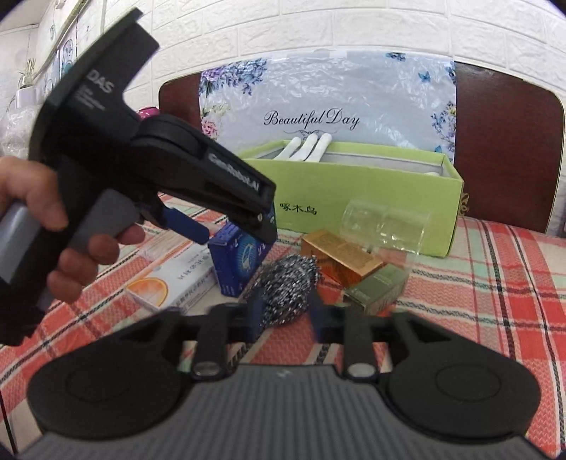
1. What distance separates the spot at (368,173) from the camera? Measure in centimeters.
24.9
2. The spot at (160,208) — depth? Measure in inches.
8.0
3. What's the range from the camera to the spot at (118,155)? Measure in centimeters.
11.0
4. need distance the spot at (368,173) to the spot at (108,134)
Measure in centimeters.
22.6
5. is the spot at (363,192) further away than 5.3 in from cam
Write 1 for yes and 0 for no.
1
